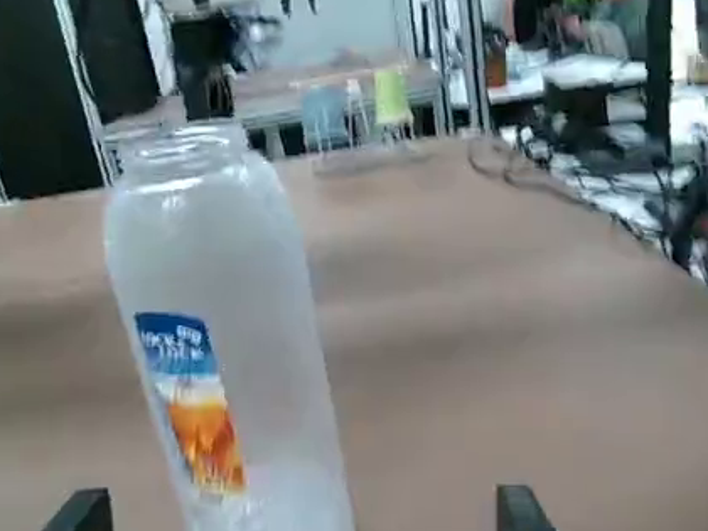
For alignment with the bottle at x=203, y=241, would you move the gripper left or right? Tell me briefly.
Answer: Left.
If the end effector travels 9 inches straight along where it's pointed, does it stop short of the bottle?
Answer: Nope.
